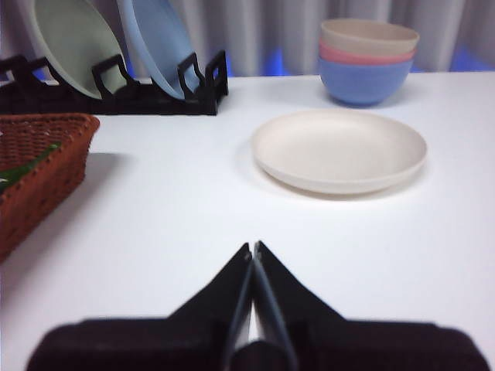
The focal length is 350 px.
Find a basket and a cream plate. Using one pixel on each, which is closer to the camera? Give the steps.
Basket: pixel (42, 166), depth ≈ 30.7 cm
Cream plate: pixel (339, 148), depth ≈ 44.6 cm
Comparison: 30.7 < 44.6
Closer: basket
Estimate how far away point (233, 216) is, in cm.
34.4
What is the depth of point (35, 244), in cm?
31.9
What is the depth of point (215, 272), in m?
0.28
